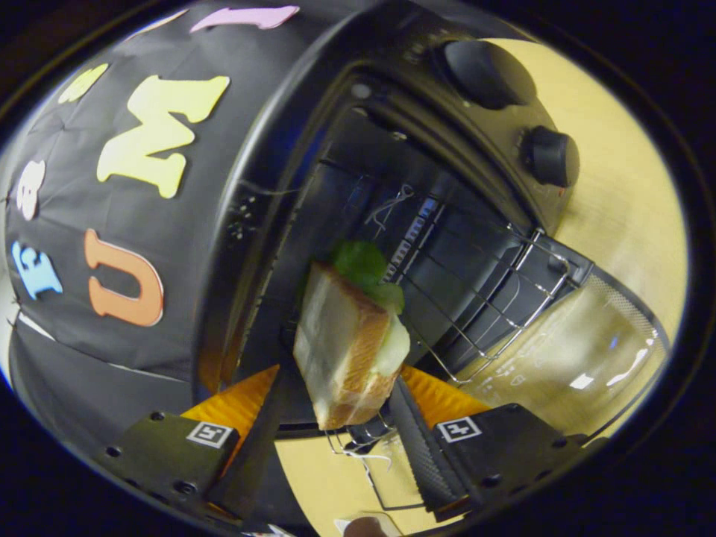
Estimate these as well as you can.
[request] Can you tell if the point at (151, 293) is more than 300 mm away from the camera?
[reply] yes
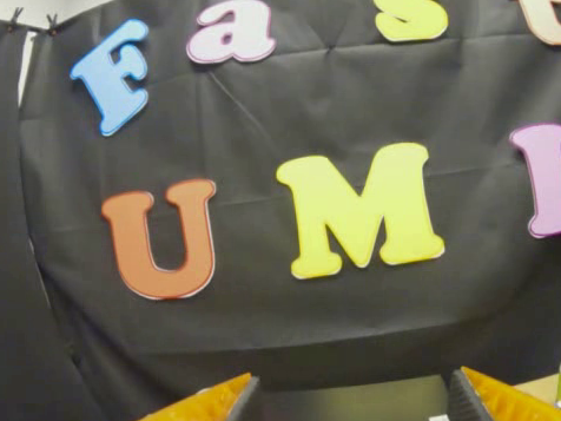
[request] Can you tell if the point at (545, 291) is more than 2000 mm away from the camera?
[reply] no
